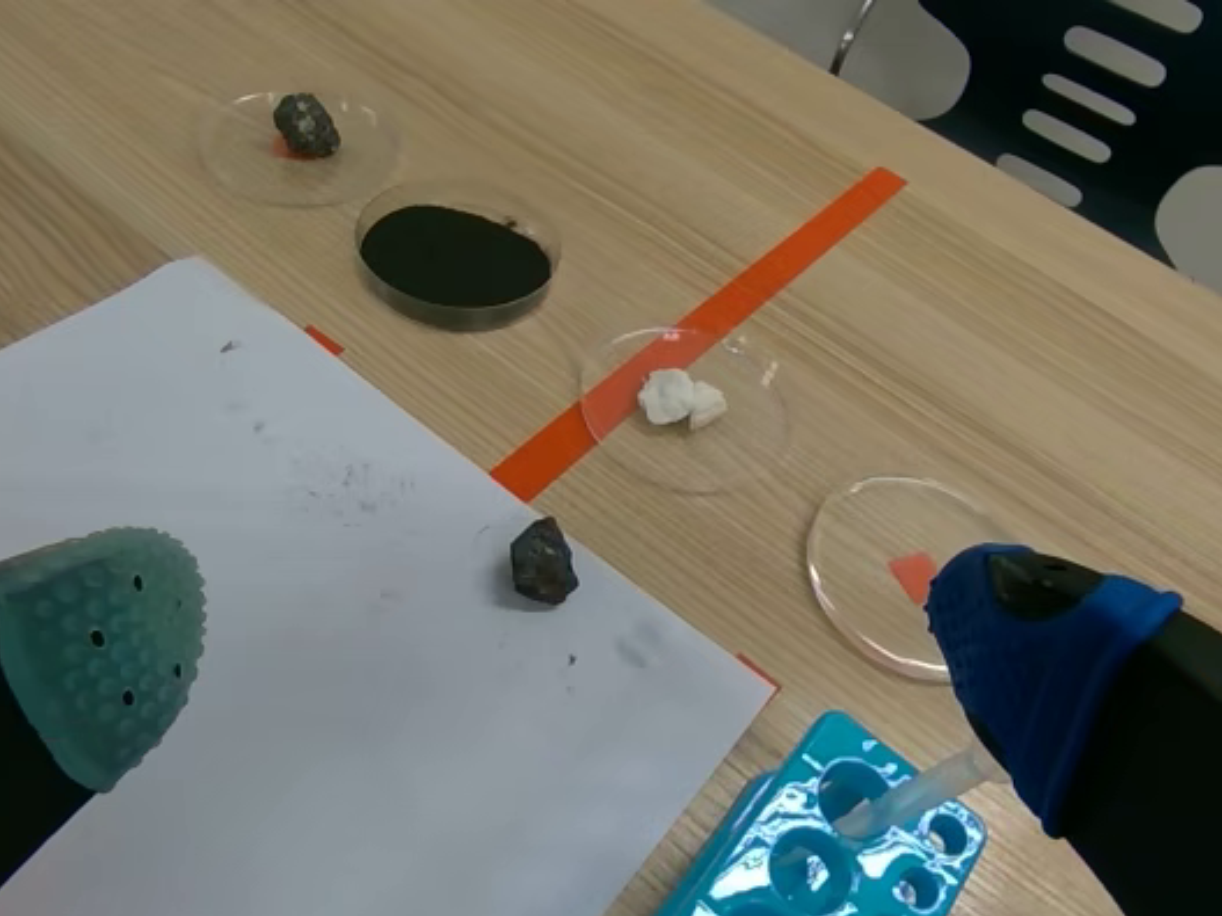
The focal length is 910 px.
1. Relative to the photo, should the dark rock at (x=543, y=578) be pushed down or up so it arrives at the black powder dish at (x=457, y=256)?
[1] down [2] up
[2] up
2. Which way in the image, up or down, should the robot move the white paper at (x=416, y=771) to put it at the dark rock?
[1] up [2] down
[1] up
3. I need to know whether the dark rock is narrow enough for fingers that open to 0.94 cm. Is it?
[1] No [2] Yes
[1] No
